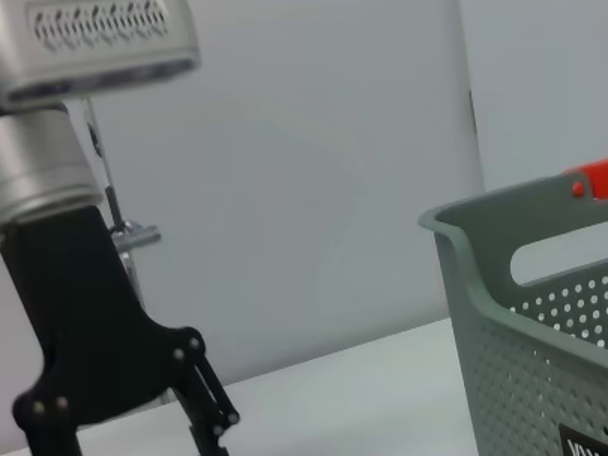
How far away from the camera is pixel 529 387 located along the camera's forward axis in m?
0.431

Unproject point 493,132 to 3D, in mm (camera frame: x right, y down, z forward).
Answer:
(191, -97, 913)

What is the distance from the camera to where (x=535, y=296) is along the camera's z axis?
0.566 metres

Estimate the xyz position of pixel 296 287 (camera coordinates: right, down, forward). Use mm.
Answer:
(-8, 60, 920)

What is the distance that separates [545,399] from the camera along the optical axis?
417mm

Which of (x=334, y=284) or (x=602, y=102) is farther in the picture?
(x=334, y=284)

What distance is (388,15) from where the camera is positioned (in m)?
0.898

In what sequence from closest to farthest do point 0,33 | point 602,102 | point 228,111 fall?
point 0,33 → point 602,102 → point 228,111

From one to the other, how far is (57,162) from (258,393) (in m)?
0.450

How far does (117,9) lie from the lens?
42.4 centimetres

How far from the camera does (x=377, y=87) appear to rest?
908 mm

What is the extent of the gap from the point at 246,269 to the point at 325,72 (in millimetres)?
207

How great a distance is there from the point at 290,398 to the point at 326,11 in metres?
0.369

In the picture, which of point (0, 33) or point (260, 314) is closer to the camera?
point (0, 33)

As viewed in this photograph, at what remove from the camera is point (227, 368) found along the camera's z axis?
2.992ft

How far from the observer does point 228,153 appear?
2.886ft

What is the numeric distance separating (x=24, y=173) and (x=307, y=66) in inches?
19.01

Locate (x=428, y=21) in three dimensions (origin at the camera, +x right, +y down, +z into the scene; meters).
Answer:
(0.125, -0.206, 0.911)

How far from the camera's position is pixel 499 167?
91.6 cm

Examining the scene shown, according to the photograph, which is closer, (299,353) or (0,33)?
(0,33)

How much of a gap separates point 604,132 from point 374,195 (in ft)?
0.831

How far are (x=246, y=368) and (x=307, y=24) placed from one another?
13.52 inches

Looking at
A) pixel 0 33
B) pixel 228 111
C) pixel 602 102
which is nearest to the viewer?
pixel 0 33
